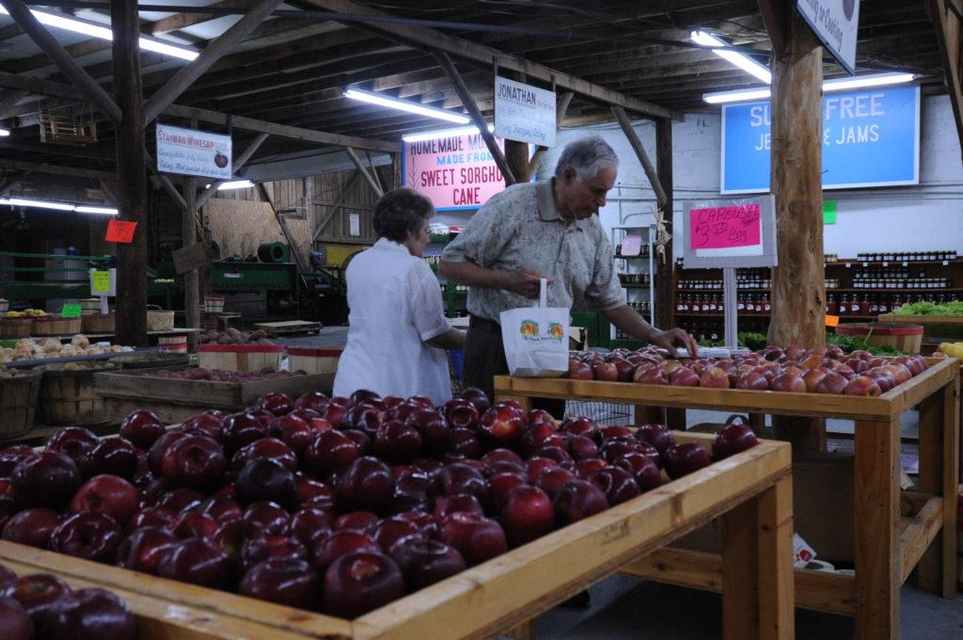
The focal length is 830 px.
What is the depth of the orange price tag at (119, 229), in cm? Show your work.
Opposite edges: (106, 229), (135, 233)
Real size: about 23.5 cm
Size in the image = sqrt((135 - 106)^2 + (233 - 229)^2) = 29 px
Depth = focal length * real size / size in the image = 830 * 23.5 / 29 = 672.6 cm
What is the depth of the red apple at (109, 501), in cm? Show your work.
Opposite edges: (76, 492), (139, 507)
Real size: about 10.3 cm
Size in the image = sqrt((139 - 76)^2 + (507 - 492)^2) = 65 px
Depth = focal length * real size / size in the image = 830 * 10.3 / 65 = 131.5 cm
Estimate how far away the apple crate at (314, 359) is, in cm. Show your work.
Opposite edges: (285, 355), (340, 355)
Real size: about 31.3 cm
Size in the image = 340 - 285 = 55 px
Depth = focal length * real size / size in the image = 830 * 31.3 / 55 = 472.3 cm
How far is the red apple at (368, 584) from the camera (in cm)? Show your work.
Opposite edges: (321, 587), (405, 587)
Real size: about 9.7 cm
Size in the image = 405 - 321 = 84 px
Depth = focal length * real size / size in the image = 830 * 9.7 / 84 = 95.8 cm
